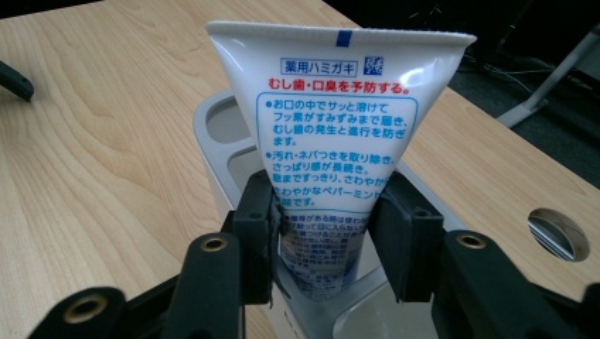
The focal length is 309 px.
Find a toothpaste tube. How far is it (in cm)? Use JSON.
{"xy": [340, 119], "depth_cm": 7.4}
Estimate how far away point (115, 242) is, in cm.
22.0
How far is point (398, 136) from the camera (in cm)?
7.5
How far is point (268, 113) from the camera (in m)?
0.075
